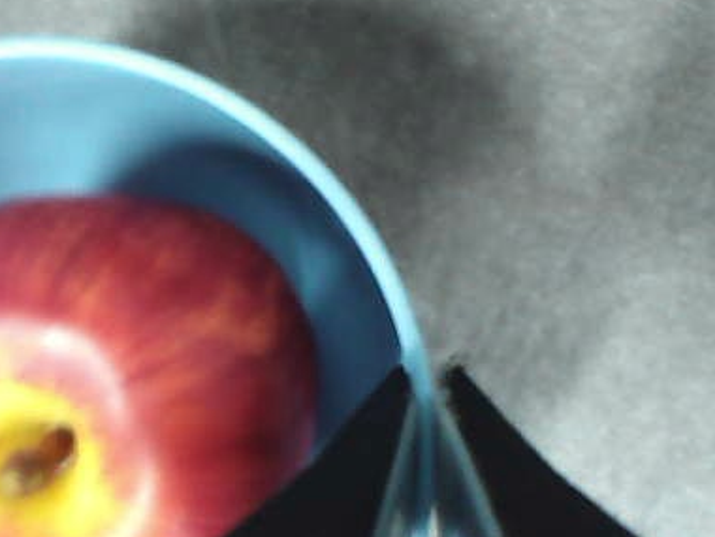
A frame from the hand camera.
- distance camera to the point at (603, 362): 16.9 centimetres
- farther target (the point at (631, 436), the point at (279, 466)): The point at (631, 436)
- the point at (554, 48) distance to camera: 16.1 centimetres
